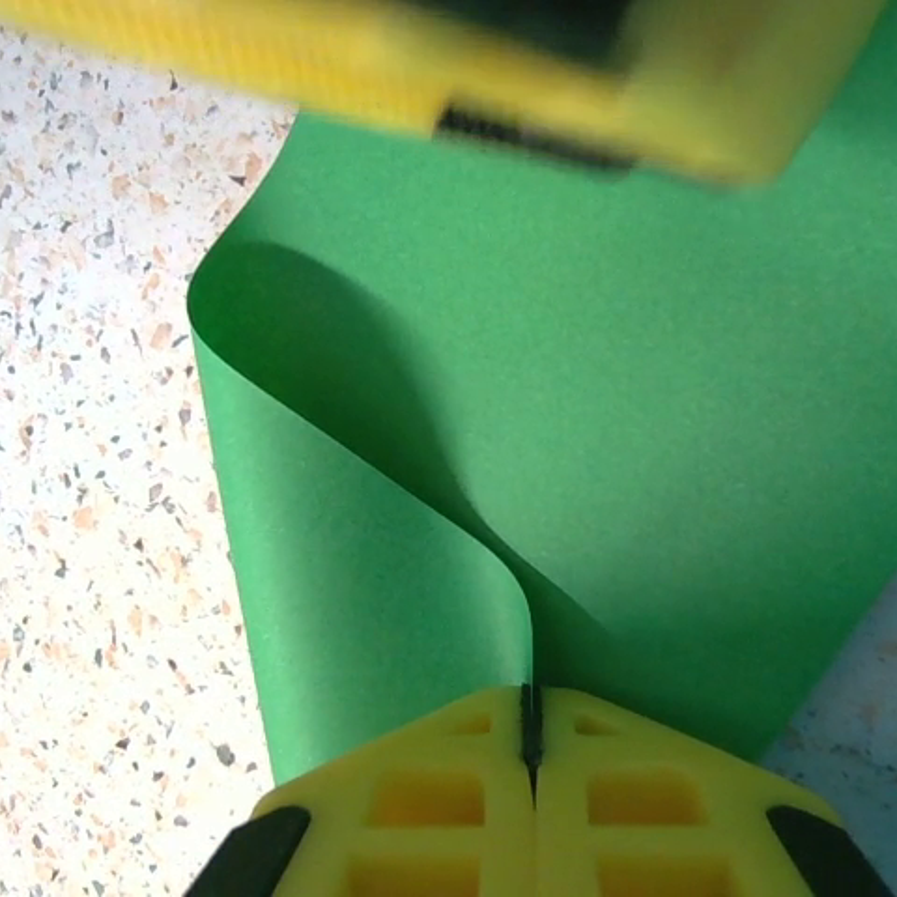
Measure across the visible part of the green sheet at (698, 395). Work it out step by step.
Actual span: about 6.8 cm
Endpoints: (656, 174), (765, 744)
Span in pixels = sqrt((765 - 656)^2 + (744 - 174)^2) = 580 px
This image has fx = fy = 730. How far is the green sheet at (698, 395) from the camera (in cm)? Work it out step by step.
Depth = focal length * actual span / span in pixels = 730 * 6.8 / 580 = 8.6 cm
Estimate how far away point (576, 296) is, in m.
0.091
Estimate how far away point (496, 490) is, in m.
0.095
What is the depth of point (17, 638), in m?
0.134
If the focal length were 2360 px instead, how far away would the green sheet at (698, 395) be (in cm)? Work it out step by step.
Depth = focal length * actual span / span in pixels = 2360 * 6.8 / 580 = 27.7 cm
